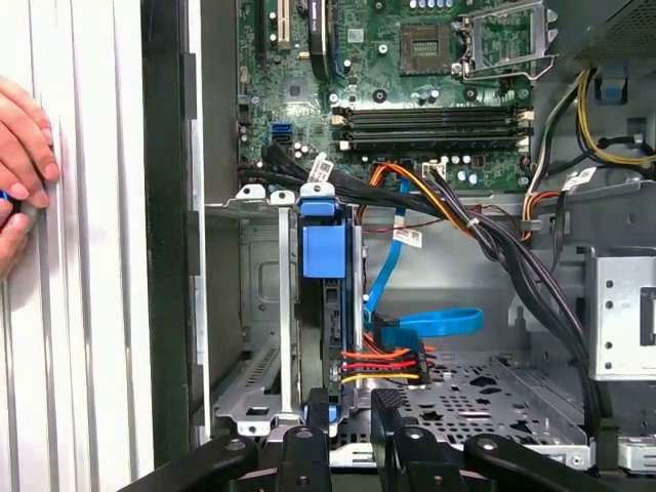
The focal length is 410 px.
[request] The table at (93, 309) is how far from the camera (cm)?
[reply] 38.0 centimetres
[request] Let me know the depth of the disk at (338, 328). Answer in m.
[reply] 0.214 metres
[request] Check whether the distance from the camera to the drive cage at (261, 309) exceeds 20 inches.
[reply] No
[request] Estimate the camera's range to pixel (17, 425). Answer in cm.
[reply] 38.8 centimetres
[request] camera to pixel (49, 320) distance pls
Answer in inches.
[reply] 15.1 inches
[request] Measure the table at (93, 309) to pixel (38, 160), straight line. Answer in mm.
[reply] 143 millimetres
